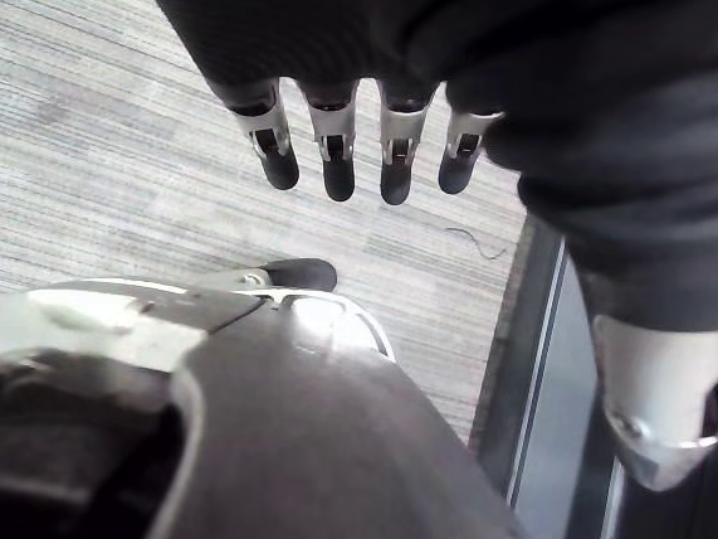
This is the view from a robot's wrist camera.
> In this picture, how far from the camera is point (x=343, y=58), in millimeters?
85 mm.
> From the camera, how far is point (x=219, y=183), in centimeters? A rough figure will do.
56 cm.
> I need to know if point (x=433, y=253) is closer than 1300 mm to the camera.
Yes.
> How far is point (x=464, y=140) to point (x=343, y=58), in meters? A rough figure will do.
0.07 m.
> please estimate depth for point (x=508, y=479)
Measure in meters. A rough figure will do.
0.52 m.
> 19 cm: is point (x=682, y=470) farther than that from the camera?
No.
